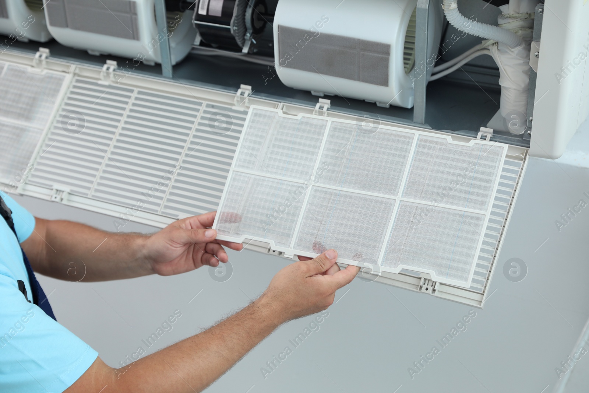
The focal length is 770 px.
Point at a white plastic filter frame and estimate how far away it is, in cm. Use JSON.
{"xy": [324, 186], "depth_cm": 112.6}
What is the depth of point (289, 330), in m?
1.504
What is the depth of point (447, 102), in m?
1.281
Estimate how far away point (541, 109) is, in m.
1.073
